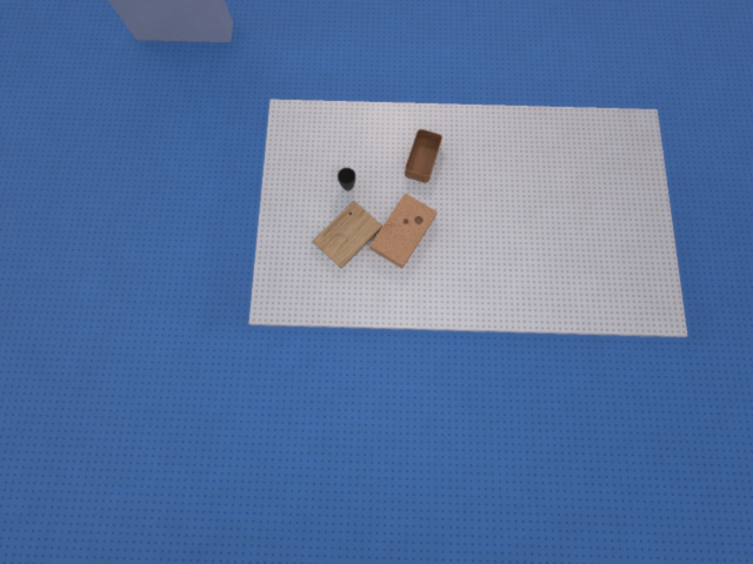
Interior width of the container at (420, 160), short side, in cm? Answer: 6.9 centimeters
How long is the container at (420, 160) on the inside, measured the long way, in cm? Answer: 13.1 centimeters
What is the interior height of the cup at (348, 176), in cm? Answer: 6.0 centimeters
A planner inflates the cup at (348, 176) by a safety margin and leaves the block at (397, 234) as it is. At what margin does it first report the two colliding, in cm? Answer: 13.0 centimeters
